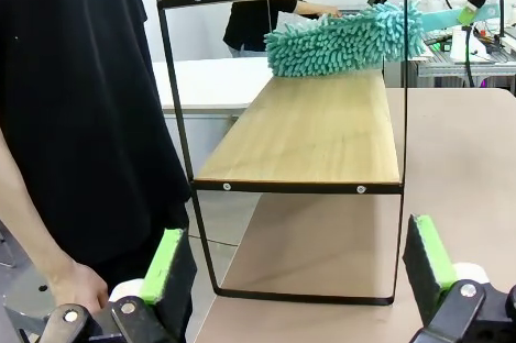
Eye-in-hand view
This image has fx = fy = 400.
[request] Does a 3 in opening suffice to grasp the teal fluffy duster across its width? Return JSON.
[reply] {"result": false}
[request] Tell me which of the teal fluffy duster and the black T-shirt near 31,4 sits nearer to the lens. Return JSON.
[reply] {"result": "black T-shirt"}
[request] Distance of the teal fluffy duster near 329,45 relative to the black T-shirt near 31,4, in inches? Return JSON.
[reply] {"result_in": 18.3}
